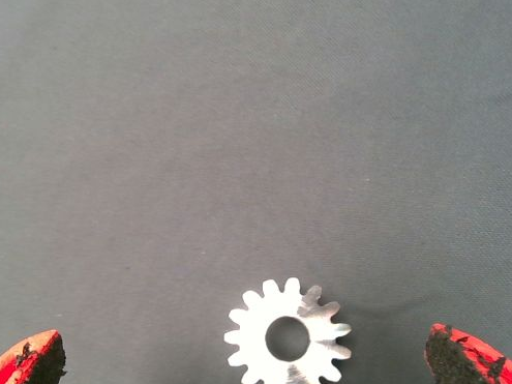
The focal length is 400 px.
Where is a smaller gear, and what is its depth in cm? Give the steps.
Position in the image: (304, 371)
Edges: (224, 340), (334, 340)
Apparent size = 334 - 224 = 110 px
Real size ~ 4.1 cm
Distance from the camera = focal length * real size / apparent size = 400 * 4.1 / 110 = 14.9 cm
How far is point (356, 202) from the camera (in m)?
0.164
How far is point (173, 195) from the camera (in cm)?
18.0
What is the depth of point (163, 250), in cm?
17.6
